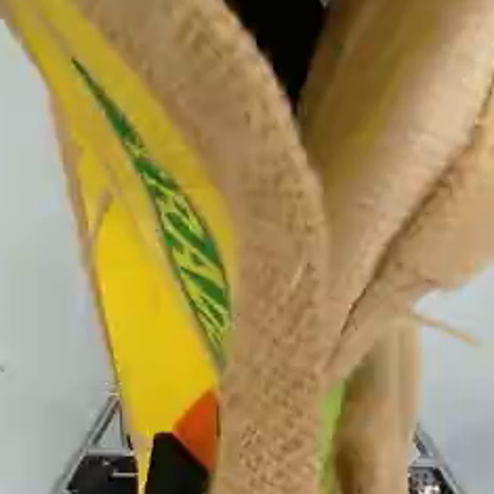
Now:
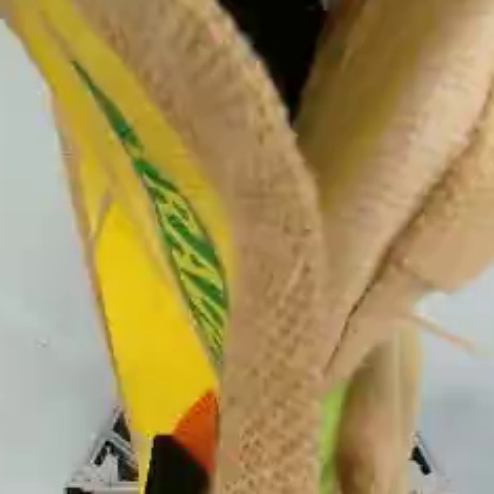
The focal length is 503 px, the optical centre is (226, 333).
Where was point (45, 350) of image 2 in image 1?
out of view
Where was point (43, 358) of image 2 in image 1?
out of view
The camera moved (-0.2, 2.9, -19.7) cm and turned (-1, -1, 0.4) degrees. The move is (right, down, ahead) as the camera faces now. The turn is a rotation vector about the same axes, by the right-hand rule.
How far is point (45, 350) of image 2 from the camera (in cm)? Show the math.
In image 1: out of view, so can't triangulate
Estimated depth ≈ 126.2 cm
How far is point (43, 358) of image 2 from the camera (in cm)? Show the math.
In image 1: out of view, so can't triangulate
Estimated depth ≈ 127.0 cm
